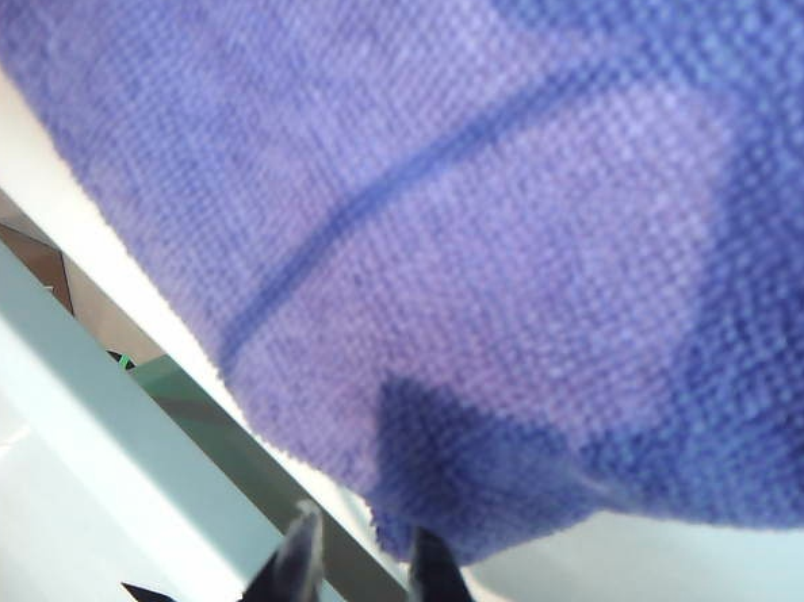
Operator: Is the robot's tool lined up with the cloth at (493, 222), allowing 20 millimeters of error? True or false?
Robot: false
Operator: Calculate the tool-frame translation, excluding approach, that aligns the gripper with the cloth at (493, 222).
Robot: right: 1.7 centimeters / up: 4.6 centimeters
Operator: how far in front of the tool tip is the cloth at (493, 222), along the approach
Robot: 1.0 centimeters
